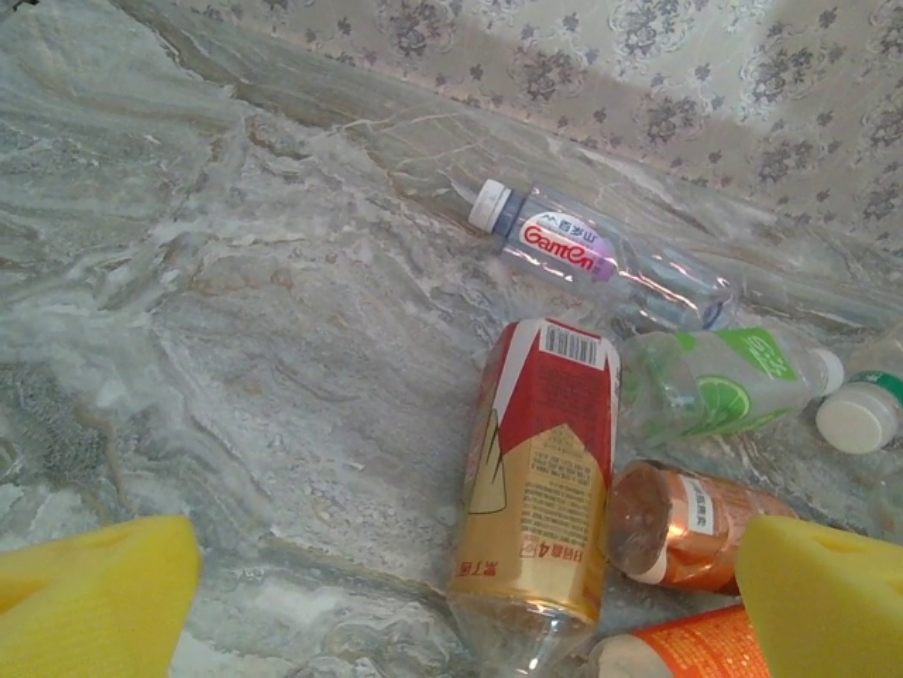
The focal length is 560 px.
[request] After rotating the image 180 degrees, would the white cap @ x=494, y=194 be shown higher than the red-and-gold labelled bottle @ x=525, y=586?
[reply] no
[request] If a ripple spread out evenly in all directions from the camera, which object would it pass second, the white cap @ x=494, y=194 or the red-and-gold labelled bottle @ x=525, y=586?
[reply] the white cap
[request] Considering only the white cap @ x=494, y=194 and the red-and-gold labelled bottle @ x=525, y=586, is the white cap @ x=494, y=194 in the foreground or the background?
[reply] the background
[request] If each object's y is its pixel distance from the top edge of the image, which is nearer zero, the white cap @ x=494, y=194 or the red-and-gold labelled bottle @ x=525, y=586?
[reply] the white cap
